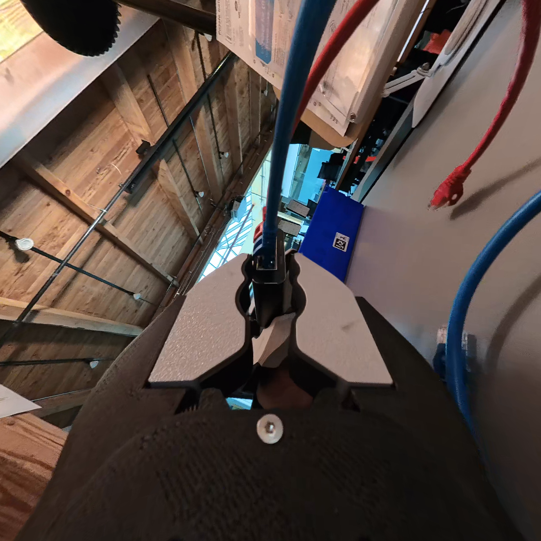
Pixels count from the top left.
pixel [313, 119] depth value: 0.448 meters
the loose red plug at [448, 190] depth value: 0.171 meters
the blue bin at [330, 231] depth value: 0.481 meters
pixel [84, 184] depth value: 2.681 meters
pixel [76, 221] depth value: 2.767 meters
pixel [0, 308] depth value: 2.101 meters
